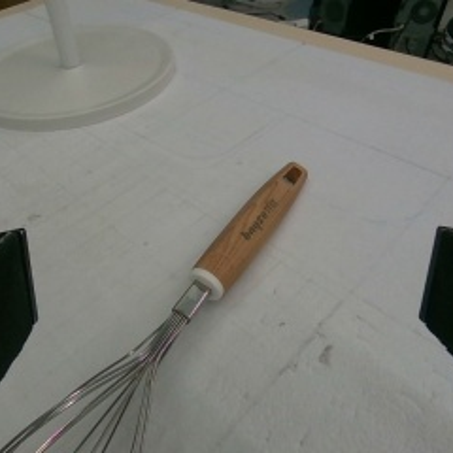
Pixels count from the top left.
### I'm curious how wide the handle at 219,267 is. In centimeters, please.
Something like 2.2cm.

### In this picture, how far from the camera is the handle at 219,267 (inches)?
8.1in.

